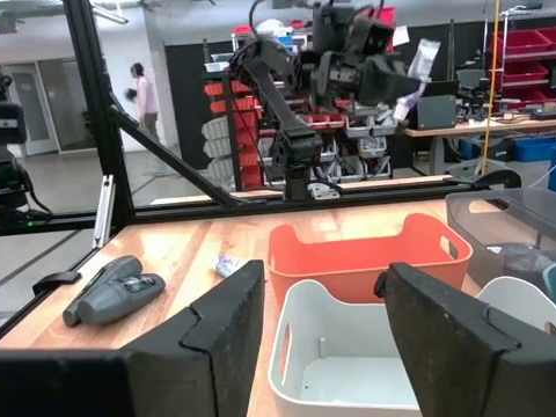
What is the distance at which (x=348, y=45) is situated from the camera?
53.0 centimetres

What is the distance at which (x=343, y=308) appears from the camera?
0.372m

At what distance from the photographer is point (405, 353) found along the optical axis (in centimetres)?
8.7

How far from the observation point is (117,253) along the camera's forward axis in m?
0.737

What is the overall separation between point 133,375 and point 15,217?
115.8 centimetres

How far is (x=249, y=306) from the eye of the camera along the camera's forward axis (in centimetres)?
8.0

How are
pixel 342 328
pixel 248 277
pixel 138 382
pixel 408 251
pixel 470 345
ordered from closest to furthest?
1. pixel 138 382
2. pixel 470 345
3. pixel 248 277
4. pixel 342 328
5. pixel 408 251

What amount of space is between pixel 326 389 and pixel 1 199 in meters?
0.982

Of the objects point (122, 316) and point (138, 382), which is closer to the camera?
point (138, 382)

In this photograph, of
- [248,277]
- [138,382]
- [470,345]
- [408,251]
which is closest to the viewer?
[138,382]

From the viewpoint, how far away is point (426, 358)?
7.7cm

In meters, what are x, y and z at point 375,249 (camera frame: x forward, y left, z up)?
(0.547, -0.146, -0.062)

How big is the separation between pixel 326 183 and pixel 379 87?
1.338ft

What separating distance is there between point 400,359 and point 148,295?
0.344 metres

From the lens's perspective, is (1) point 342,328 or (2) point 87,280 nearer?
(1) point 342,328

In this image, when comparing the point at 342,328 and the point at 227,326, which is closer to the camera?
the point at 227,326

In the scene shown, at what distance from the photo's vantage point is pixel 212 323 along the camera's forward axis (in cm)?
6.5

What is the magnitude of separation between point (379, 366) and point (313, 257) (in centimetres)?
20.8

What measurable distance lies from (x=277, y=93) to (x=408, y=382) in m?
0.577

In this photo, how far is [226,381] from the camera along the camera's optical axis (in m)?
0.065

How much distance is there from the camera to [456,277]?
0.395 metres

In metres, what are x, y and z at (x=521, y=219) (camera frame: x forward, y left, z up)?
(0.562, -0.379, -0.017)

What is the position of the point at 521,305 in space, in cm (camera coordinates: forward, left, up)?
(31.1, -21.0, -8.3)
